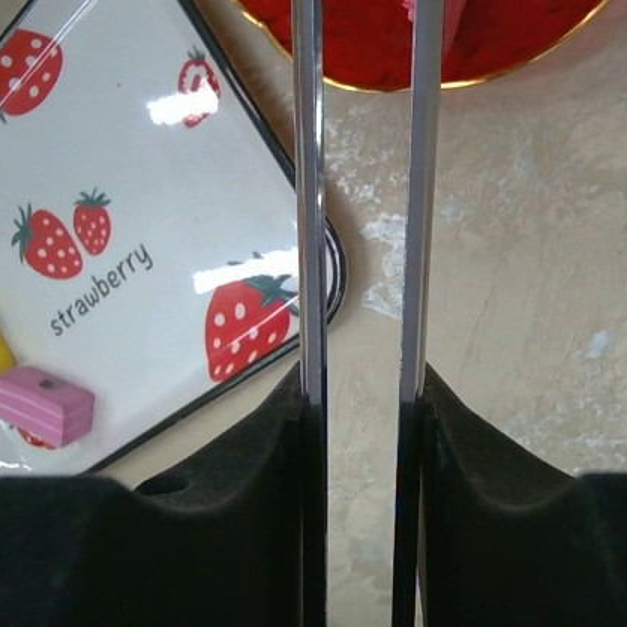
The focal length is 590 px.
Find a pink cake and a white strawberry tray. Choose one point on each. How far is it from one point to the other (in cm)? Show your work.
Pink cake: pixel (35, 401), depth ≈ 40.3 cm
White strawberry tray: pixel (125, 243), depth ≈ 38.4 cm
Gap across the image ≈ 12.8 cm
Depth gap = 40.3 - 38.4 = 1.9 cm
Distance = sqrt(gap across the image^2 + depth gap^2) = sqrt(12.8^2 + 1.9^2) = 12.9 cm
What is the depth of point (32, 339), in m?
0.431
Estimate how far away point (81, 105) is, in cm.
37.3
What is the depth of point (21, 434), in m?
0.453
